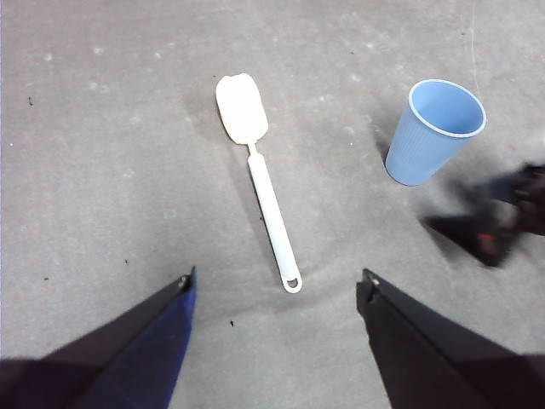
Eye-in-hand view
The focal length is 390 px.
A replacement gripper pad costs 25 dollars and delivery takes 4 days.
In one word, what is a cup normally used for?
Drinking
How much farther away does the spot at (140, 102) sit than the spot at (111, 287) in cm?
14.2
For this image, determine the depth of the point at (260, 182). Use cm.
43.7
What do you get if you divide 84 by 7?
Dividing 84 by 7 gives 12.
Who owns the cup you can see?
I can't tell from the photo.
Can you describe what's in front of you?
I see a grey, speckled surface with a white spatula-like utensil lying on it and a blue cup to its right. A blurry dark object with a bit of red is at the right edge. My two dark gripper fingers show at the bottom.
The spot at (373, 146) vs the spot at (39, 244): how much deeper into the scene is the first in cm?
12.9
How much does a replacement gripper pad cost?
25 dollars
